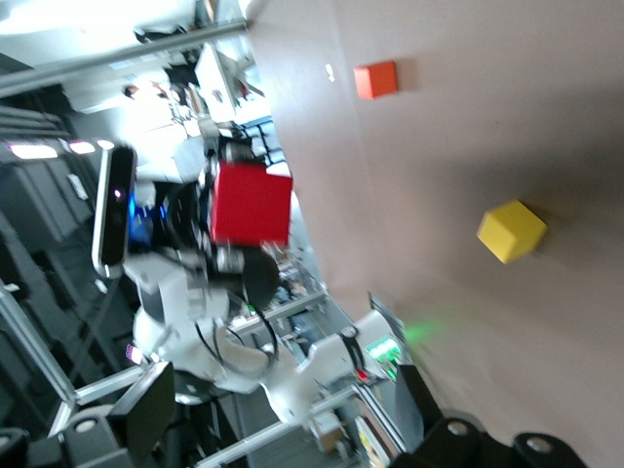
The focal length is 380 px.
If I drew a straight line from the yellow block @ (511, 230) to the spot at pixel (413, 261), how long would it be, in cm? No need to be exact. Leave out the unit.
38
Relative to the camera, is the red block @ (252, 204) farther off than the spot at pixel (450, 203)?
no
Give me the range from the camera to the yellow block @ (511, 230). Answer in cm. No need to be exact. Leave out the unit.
45
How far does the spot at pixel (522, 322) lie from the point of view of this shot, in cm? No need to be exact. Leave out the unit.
56
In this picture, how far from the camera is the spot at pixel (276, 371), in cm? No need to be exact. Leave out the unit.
98
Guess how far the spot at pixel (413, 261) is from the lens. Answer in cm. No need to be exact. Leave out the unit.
82
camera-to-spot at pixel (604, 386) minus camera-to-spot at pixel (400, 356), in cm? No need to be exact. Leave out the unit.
-62
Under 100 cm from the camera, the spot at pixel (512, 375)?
yes
